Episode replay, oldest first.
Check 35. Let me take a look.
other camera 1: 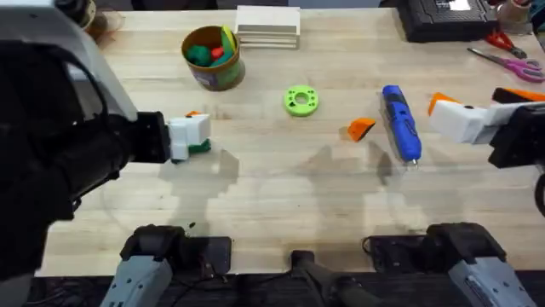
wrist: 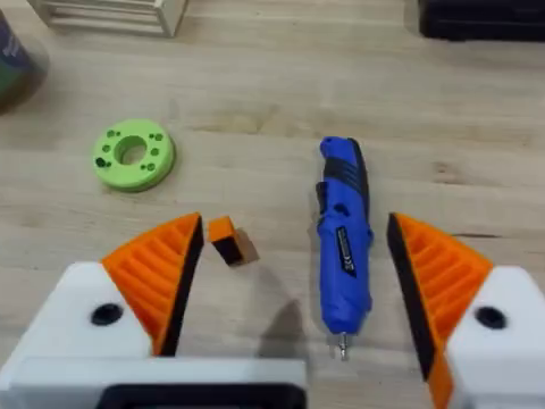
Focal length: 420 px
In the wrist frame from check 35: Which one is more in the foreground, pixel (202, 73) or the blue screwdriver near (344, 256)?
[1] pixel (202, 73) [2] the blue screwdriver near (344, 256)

2

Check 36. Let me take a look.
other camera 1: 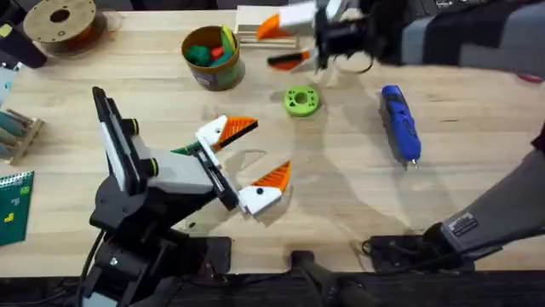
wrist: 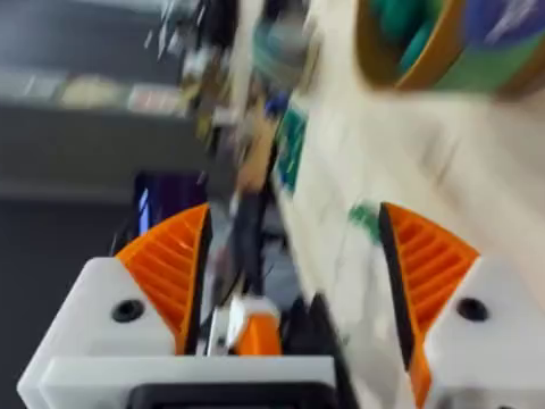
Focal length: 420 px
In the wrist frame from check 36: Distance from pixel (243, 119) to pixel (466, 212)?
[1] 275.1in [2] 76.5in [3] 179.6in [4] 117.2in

2

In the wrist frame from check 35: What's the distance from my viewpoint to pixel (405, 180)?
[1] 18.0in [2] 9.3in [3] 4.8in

1

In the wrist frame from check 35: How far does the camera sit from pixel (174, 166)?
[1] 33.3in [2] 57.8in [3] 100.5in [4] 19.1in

4

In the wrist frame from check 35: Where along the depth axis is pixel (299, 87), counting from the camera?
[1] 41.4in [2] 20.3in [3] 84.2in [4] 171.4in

2

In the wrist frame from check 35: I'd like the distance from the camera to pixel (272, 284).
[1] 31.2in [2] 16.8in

2

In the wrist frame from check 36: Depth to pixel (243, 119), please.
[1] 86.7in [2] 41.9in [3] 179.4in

1

